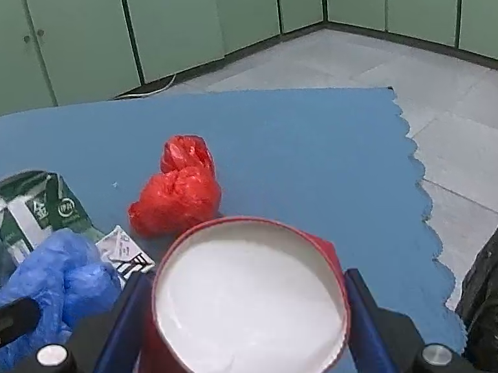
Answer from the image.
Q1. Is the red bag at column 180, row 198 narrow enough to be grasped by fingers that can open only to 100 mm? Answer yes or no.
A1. Yes.

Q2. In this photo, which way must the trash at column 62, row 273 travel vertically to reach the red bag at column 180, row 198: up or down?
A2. Up.

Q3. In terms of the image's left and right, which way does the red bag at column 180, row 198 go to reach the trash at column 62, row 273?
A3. Left.

